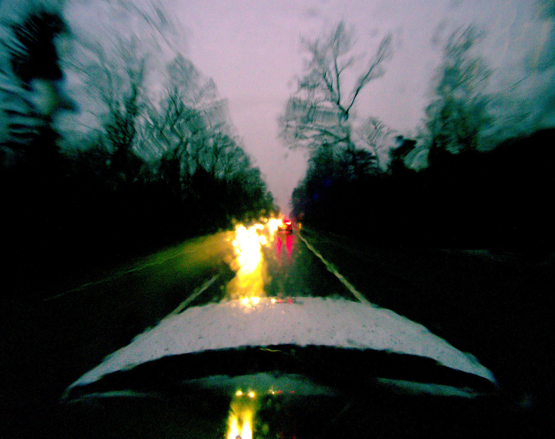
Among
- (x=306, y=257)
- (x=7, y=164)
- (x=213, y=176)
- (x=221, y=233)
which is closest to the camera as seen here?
(x=306, y=257)

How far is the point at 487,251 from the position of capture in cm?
899

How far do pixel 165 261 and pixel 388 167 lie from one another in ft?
58.3

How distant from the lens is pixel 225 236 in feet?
69.0

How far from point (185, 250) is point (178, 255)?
220cm

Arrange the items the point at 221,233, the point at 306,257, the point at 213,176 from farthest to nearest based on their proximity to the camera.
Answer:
the point at 213,176 > the point at 221,233 > the point at 306,257

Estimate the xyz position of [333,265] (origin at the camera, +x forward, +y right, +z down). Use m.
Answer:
(6.59, 1.64, 1.47)

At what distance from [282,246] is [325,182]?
1372 cm

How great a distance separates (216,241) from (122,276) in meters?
9.69

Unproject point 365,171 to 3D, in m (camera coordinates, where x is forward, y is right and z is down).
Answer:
(23.00, 9.27, -5.15)

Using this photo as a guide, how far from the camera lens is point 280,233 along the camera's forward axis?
21649 mm

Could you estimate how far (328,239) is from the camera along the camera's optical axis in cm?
1565

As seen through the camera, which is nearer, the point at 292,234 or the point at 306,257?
the point at 306,257

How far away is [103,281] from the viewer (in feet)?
19.3

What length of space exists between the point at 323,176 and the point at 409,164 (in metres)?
12.5

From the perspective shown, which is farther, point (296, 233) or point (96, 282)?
point (296, 233)

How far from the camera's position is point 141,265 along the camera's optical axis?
7.68 m

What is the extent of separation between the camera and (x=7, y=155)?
615 inches

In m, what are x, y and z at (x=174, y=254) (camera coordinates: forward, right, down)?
(10.95, -5.65, 1.87)

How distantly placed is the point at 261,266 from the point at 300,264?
1306mm

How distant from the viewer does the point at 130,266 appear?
26.0ft

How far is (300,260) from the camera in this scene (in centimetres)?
754

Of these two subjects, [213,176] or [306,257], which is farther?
[213,176]
